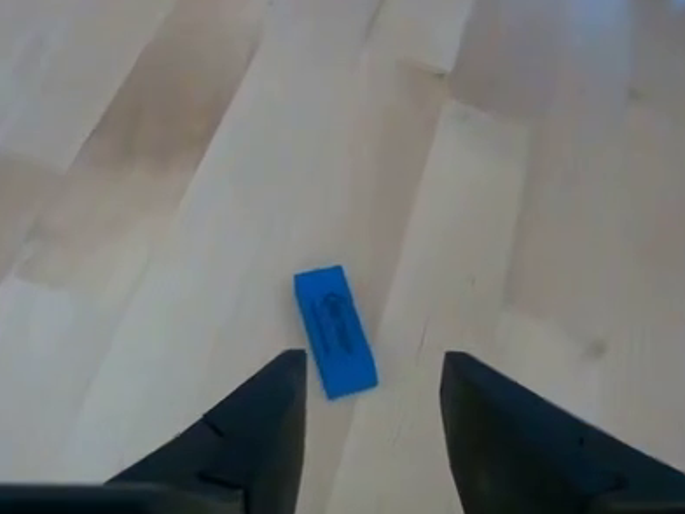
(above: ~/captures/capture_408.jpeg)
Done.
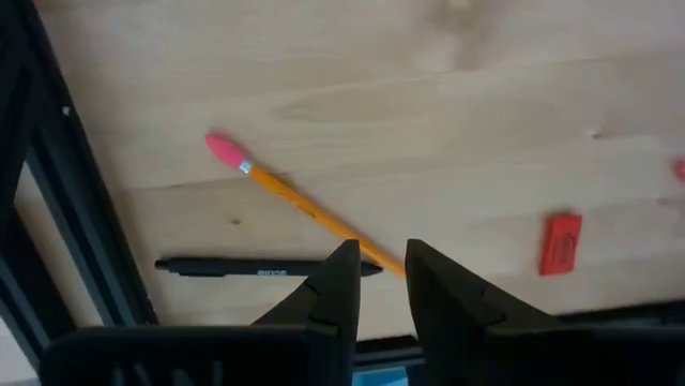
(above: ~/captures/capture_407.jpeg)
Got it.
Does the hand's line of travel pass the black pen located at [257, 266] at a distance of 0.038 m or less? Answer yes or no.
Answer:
No
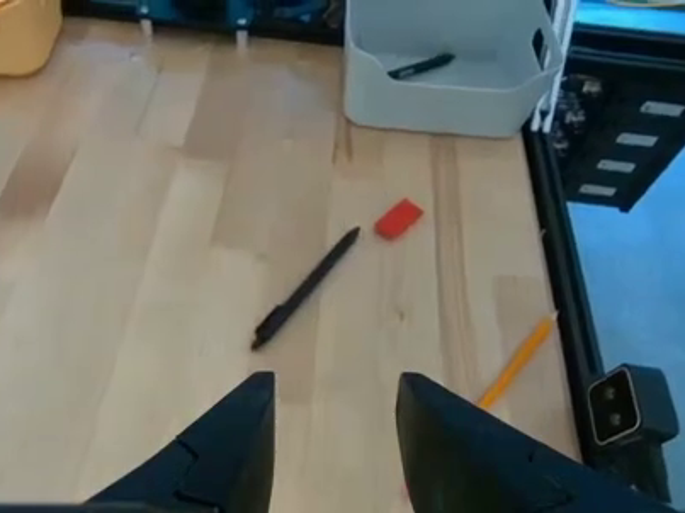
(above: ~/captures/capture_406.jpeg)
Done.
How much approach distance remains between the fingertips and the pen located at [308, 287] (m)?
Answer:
0.319 m from the fingertips.
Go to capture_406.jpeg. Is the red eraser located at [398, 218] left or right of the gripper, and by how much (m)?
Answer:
0.087 m right.
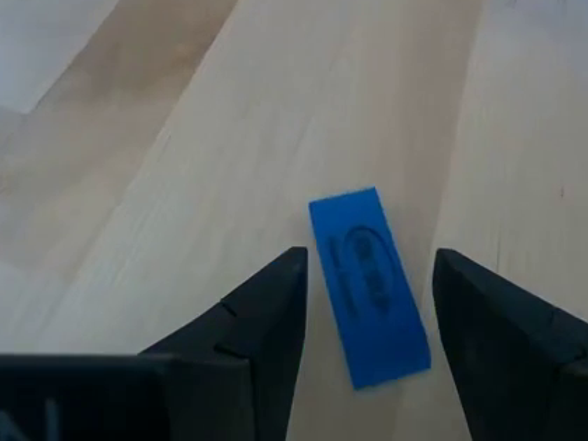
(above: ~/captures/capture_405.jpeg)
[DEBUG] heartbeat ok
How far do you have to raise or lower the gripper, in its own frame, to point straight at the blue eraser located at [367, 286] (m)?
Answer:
0.008 m down in the tool frame.
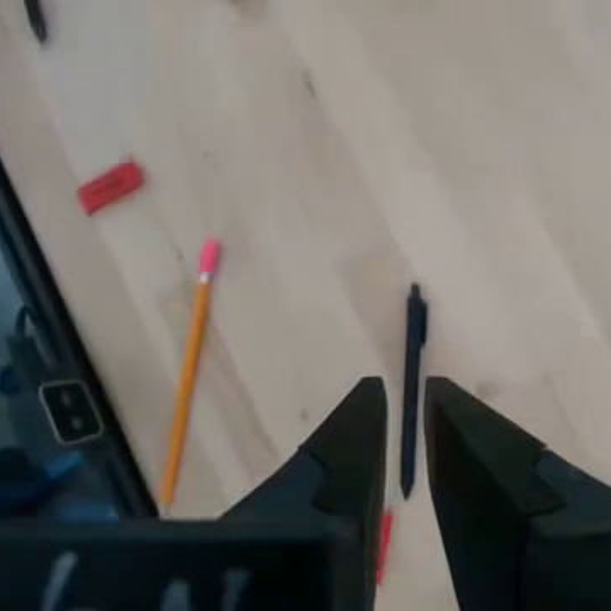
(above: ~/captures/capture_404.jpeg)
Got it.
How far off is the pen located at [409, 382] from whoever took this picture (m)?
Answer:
The depth is 0.374 m.
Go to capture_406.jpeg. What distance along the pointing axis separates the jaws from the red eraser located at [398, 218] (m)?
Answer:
That'd be 0.383 m.
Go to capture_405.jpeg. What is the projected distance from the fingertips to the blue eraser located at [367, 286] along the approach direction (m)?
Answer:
About 0.007 m.
